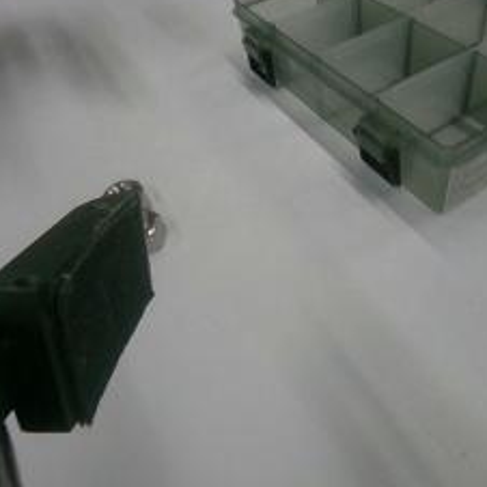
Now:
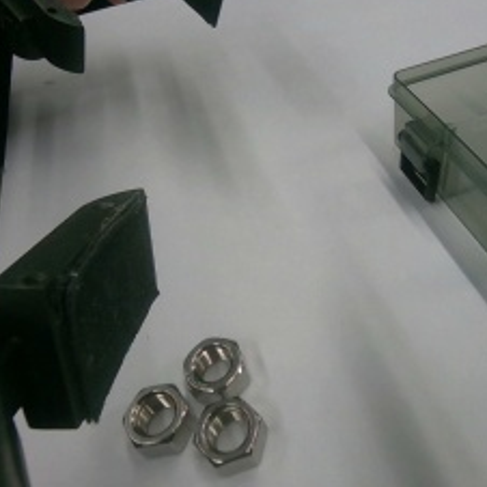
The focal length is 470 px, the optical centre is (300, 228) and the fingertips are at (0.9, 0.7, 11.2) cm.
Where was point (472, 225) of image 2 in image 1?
[303, 95]
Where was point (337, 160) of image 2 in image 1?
[205, 74]
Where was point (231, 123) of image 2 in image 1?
[120, 60]
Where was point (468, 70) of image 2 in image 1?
out of view
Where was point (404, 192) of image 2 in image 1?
[254, 85]
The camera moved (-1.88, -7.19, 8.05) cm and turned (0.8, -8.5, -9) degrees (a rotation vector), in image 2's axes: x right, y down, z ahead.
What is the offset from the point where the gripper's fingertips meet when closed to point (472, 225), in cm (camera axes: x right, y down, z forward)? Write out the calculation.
Match in image 1: (303, 95)
Lens distortion: small
Corrected for the turn = (303, 95) rotated by (-0.8, 8.5, 9) degrees = (394, 108)
Shift in y = 108 − 225 = -117 px
Pixels from centre = 108 − 228 = -120 px
Depth = (focal length × move down − pixels from centre × move ahead) ÷ shift = (470 × (-7.19) − (-120) × 8.05) ÷ (-117) = (-3379.3 − (-966)) ÷ (-117) = -2413.3 ÷ (-117) = 20.6 cm
Right of the camera = (x − centre x) × depth ÷ focal length = (472 − 300) × 20.6 ÷ 470 = 7.5 cm
Down from the camera = (y − centre y) × depth ÷ focal length = (225 − 228) × 20.6 ÷ 470 = -0.1 cm
From the fingertips = (right, down, depth) − fingertips = (7.5, -0.1, 20.6) − (0.9, 0.7, 11.2) = (6.6, -0.8, 9.4) cm
Between the fingers? no
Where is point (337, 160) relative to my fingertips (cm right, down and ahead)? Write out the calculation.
Match in image 1: (205, 74)
Lens distortion: small
Corrected for the turn = (205, 74) rotated by (-0.8, 8.5, 9) degrees = (300, 76)
Shift in y = 76 − 160 = -84 px
Pixels from centre = 76 − 228 = -152 px
Depth = (focal length × move down − pixels from centre × move ahead) ÷ shift = (470 × (-7.19) − (-152) × 8.05) ÷ (-84) = (-3379.3 − (-1223.6)) ÷ (-84) = -2155.7 ÷ (-84) = 25.7 cm
Right of the camera = (x − centre x) × depth ÷ focal length = (337 − 300) × 25.7 ÷ 470 = 2.0 cm
Down from the camera = (y − centre y) × depth ÷ focal length = (160 − 228) × 25.7 ÷ 470 = -3.7 cm
From the fingertips = (right, down, depth) − fingertips = (2.0, -3.7, 25.7) − (0.9, 0.7, 11.2) = (1.1, -4.4, 14.5) cm
Between the fingers? no
